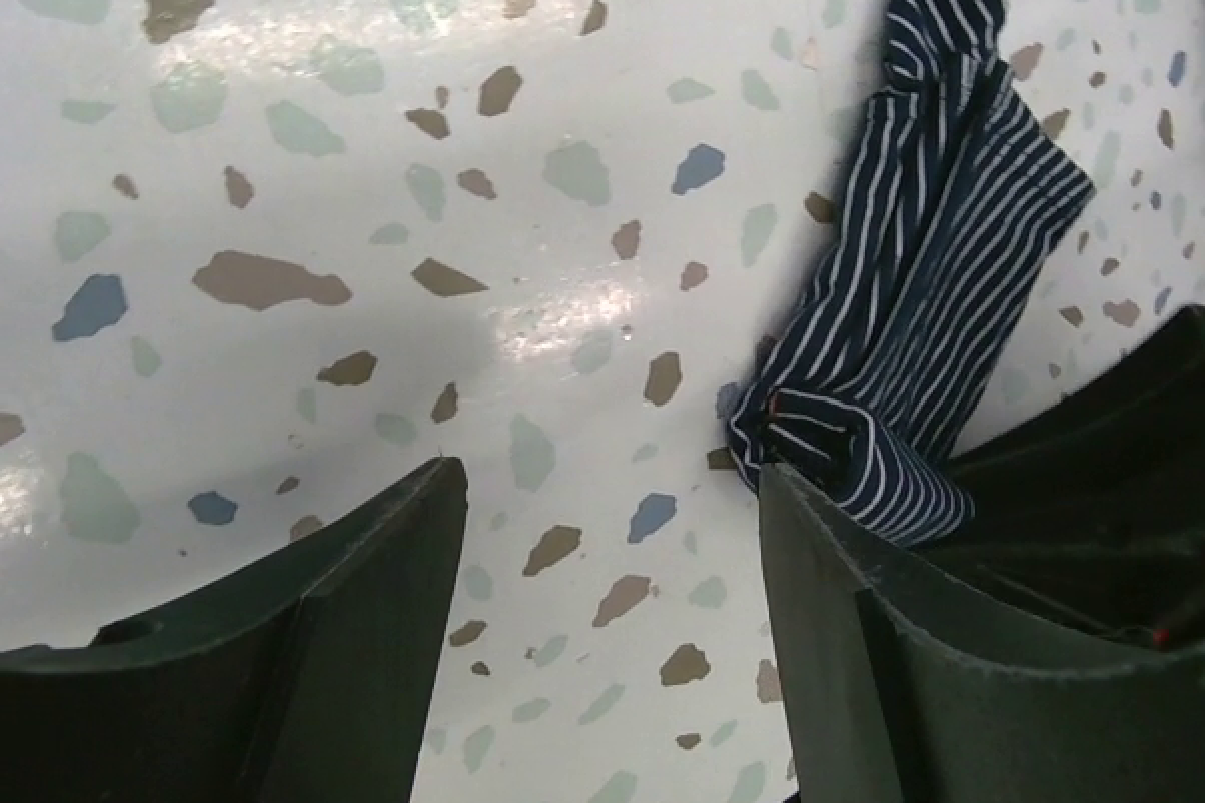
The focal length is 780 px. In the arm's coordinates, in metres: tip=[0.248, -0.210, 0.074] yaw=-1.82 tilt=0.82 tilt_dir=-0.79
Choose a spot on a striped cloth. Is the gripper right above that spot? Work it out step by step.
Striped cloth: pixel (963, 195)
Spot straight below the gripper: (498, 404)
Offset right in the picture ~ 0.164 m
Offset up in the picture ~ 0.057 m
Picture right, in the arm's axes = (cos(yaw), sin(yaw)) = (cos(-1.82), sin(-1.82)) = (-0.247, -0.969)
Picture up, in the arm's axes = (-sin(yaw), cos(yaw)) = (0.969, -0.247)
Move = offset right * picture right + offset up * picture up = 0.164 * (-0.247, -0.969) + 0.057 * (0.969, -0.247) = (0.015, -0.173) m
Goal = tip + move = (0.248, -0.210) + (0.015, -0.173) = (0.263, -0.383) m
Distance to move = sqrt(0.015**2 + (-0.173)**2) = 0.174 m
Lined up (within 0.02 m)? 0.174 >= 0.02, so no
